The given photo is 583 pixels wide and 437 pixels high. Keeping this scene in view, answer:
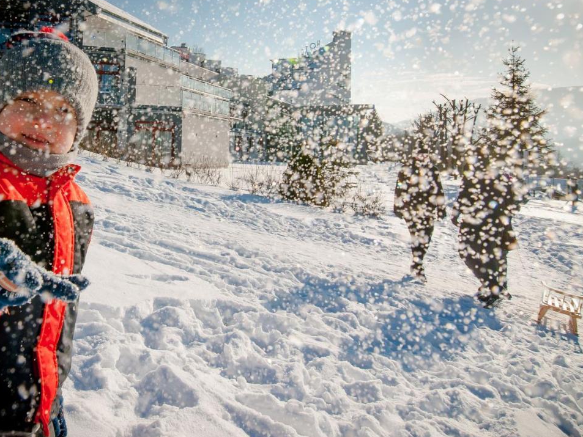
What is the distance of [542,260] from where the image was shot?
36.4 feet

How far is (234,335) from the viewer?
371 centimetres

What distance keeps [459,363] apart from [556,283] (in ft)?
23.5

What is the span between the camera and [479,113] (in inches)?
1428

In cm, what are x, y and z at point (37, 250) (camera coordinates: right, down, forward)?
(-92, 12, 126)

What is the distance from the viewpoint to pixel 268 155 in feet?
128

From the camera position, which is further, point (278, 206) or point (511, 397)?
point (278, 206)

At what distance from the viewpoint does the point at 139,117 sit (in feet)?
76.1

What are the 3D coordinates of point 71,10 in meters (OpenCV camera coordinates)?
(-15.36, -14.56, 24.47)

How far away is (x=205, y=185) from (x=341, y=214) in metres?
5.33

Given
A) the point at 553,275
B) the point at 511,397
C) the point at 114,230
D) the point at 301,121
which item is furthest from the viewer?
the point at 301,121

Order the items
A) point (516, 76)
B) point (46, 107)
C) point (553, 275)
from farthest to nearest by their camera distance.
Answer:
point (516, 76)
point (553, 275)
point (46, 107)

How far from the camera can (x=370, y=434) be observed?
8.95 ft

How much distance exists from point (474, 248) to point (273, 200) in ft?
26.9

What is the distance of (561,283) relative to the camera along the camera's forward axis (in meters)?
9.19

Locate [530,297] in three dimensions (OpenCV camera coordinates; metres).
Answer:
(5.07, 1.69, 7.20)

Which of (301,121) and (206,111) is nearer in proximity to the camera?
(206,111)

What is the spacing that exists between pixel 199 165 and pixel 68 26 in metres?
15.4

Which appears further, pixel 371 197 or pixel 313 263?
pixel 371 197

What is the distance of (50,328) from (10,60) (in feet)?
3.51

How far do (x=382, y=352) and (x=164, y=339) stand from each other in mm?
2468

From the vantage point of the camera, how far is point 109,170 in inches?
463

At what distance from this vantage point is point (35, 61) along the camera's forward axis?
4.60 ft
